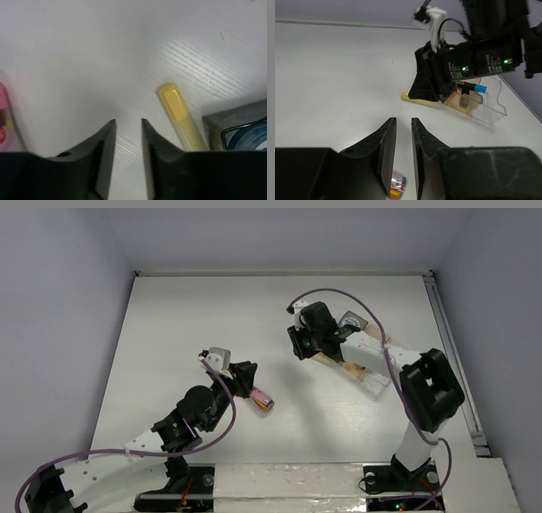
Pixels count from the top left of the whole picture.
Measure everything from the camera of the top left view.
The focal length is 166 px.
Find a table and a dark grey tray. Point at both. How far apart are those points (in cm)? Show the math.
Table: pixel (62, 50), depth ~ 20.7 cm
Dark grey tray: pixel (216, 125), depth ~ 16.8 cm
Gap across the image ~ 19.7 cm
Depth gap = 20.7 - 16.8 = 3.9 cm
Distance = sqrt(gap across the image**2 + depth gap**2) = sqrt(19.7**2 + 3.9**2) = 20.1 cm
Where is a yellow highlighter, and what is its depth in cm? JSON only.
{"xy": [177, 112], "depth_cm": 19.4}
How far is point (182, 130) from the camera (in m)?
0.201
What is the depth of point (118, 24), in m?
0.199
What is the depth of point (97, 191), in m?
0.073
